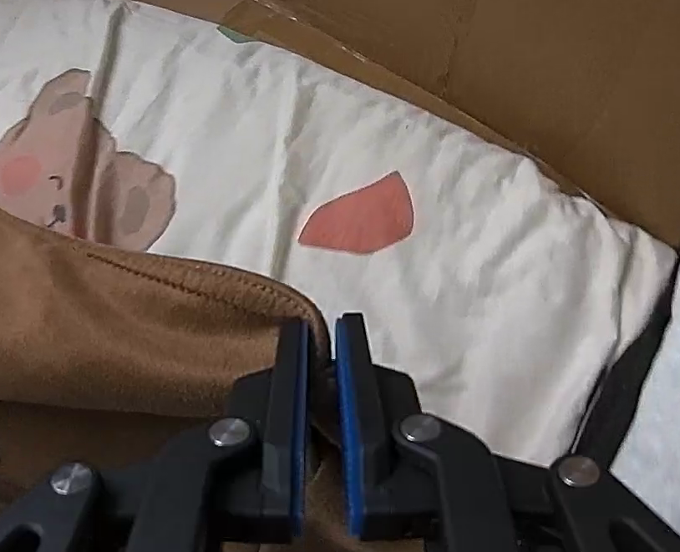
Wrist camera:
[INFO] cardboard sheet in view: True
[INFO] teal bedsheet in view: False
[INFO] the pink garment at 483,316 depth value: Not in this picture
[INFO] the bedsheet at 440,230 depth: 343 millimetres
